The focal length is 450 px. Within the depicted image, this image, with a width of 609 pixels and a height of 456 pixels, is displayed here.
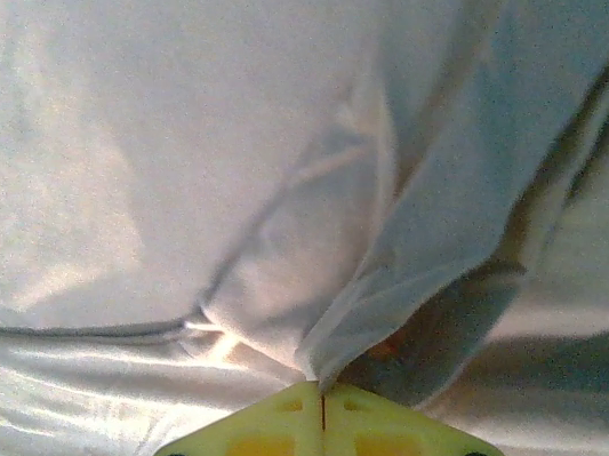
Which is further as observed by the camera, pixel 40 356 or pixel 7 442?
pixel 7 442

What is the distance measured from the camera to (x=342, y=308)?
103mm

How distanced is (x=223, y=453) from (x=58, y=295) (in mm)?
157

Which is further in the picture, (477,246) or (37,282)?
(37,282)

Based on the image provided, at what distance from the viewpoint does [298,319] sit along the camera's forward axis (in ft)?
0.39

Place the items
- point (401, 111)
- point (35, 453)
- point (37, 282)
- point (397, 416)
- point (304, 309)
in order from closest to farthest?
1. point (397, 416)
2. point (401, 111)
3. point (304, 309)
4. point (37, 282)
5. point (35, 453)

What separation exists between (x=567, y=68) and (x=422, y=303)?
51 millimetres

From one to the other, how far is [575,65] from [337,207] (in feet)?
0.18

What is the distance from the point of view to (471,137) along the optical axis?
0.275 feet

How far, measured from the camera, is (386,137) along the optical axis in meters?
0.10

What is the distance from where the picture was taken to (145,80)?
4.89 inches

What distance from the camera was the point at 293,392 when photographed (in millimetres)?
83

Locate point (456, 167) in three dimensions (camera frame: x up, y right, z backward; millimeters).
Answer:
(12, 30, -87)

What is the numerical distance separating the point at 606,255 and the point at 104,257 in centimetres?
15.5

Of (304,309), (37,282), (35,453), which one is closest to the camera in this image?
(304,309)

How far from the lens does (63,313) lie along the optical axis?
19.6cm

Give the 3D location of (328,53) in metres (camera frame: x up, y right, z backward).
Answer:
(0.038, 0.005, -0.099)

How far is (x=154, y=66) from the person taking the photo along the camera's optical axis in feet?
0.40

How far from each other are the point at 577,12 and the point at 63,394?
0.24 metres

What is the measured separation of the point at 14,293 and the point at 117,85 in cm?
13.3

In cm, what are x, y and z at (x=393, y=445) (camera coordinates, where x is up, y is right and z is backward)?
(-3.5, 1.4, -7.0)

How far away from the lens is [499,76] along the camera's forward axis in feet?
0.26

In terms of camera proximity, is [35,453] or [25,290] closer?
[25,290]
